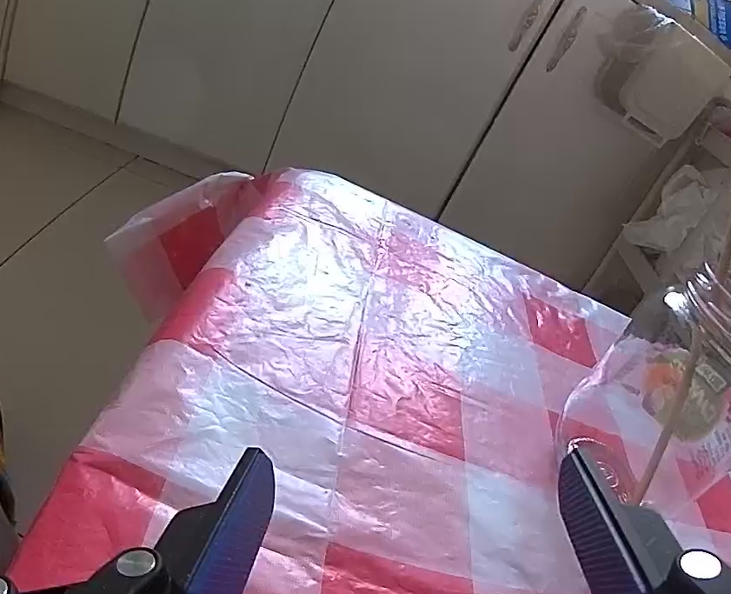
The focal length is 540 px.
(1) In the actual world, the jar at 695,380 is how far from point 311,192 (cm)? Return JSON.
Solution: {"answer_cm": 24.9}
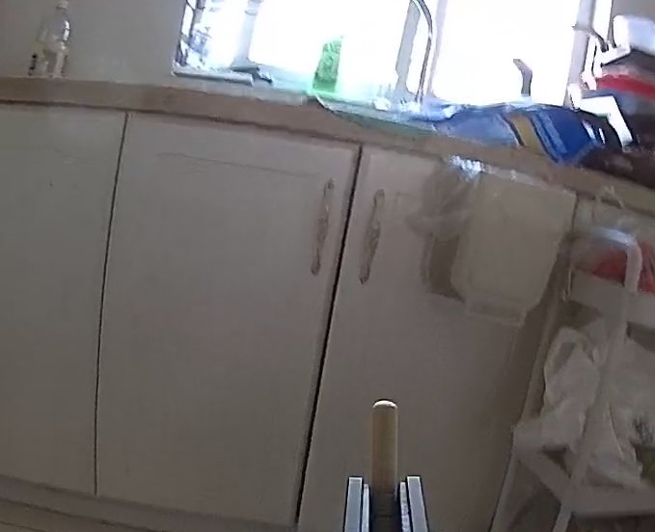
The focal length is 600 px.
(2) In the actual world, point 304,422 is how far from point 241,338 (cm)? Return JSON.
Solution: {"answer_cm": 17.3}
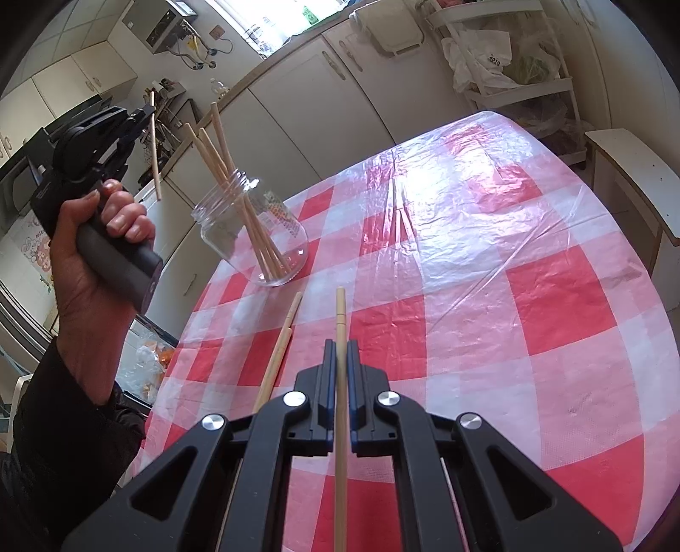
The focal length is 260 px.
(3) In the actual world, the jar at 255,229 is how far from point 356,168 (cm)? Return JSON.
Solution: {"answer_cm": 20.3}
